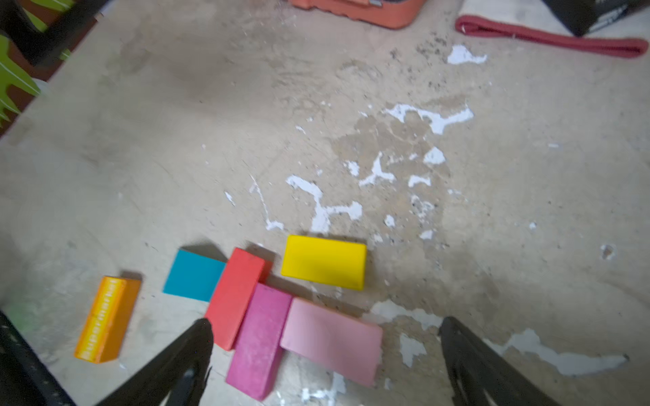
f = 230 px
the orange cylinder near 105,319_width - 1.2 inches
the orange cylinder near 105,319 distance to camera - 7.2 inches
